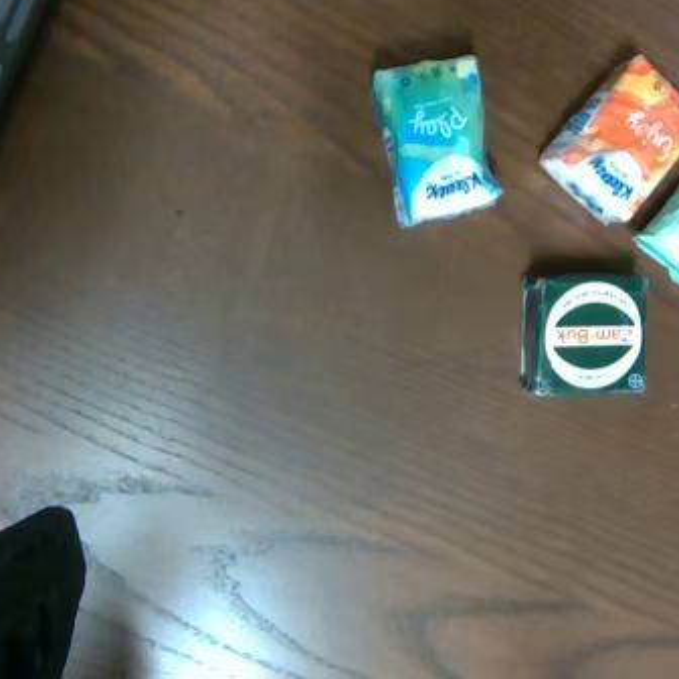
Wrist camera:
**Question:** Can you tell whether the dark-green box at <583, 308> is broader than 5 centimeters? True or false?
**Answer:** true

**Question:** What's the depth of the dark-green box at <583, 308> in this frame?
**Answer:** 34.0 centimeters

